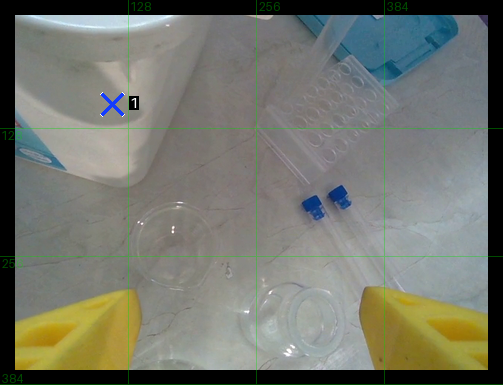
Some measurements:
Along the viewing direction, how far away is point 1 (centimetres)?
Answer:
11.1 cm
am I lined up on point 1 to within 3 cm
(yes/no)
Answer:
no
